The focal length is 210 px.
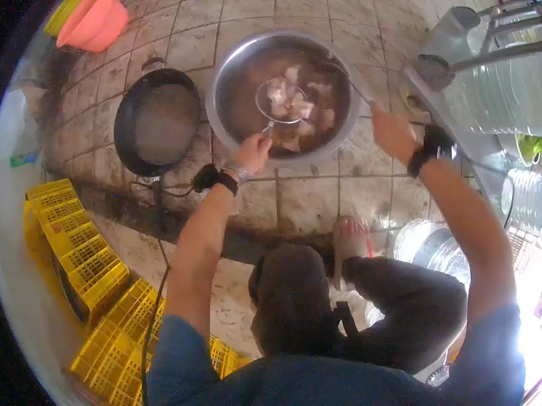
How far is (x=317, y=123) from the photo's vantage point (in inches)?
22.11

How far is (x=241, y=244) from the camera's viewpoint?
69.7 centimetres

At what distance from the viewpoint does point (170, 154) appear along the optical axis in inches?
23.96

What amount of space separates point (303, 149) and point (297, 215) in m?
0.218

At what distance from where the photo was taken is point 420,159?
0.271m

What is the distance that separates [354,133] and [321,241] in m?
0.387

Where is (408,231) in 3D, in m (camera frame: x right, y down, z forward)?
(0.529, 0.115, 0.673)

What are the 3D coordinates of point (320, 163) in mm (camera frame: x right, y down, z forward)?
(154, -126, 631)

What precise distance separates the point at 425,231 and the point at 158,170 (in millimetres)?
1020

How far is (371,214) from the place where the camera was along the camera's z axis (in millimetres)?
669

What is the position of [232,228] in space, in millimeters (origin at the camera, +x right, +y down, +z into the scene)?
(-132, 85, 688)

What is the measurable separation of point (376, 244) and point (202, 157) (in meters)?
0.691

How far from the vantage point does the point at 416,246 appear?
63.5cm

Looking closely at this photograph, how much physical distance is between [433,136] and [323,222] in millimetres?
468

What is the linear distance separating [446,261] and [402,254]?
225 millimetres

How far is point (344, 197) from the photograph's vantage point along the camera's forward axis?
0.659m

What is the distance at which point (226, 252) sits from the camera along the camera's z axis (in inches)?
27.39

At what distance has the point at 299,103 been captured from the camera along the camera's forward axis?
1.623 feet
